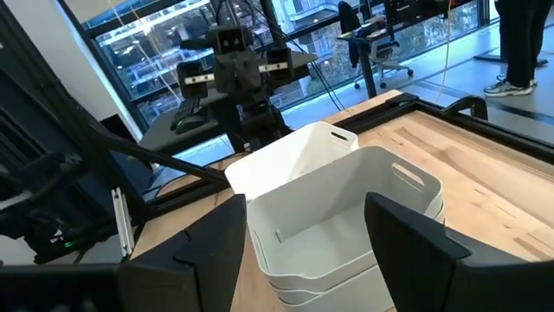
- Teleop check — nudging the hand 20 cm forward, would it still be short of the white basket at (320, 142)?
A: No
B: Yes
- B
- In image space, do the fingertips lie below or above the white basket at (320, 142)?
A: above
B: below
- B
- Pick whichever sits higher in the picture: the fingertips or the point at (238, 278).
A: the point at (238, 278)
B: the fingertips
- B
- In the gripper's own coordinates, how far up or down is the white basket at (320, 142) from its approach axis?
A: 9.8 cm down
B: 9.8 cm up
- A
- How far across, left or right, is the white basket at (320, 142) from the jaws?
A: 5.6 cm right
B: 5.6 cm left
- A
